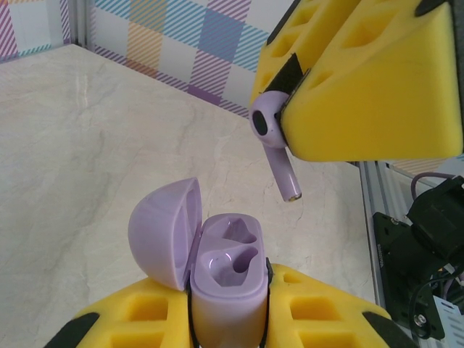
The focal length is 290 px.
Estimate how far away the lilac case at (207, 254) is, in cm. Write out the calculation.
Physical span: about 4.6 cm
Edge pixels: (156, 190), (264, 327)
Span in pixels = sqrt((264 - 156)^2 + (327 - 190)^2) = 174 px
Distance from the camera = focal length * physical span / span in pixels = 290 * 4.6 / 174 = 7.7 cm
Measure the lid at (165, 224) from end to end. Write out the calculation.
Physical span: about 2.9 cm
Edge pixels: (151, 278), (177, 182)
Span in pixels = sqrt((177 - 151)^2 + (278 - 182)^2) = 99 px
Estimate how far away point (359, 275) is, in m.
0.391
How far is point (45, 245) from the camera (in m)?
0.295
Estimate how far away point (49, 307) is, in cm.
25.5
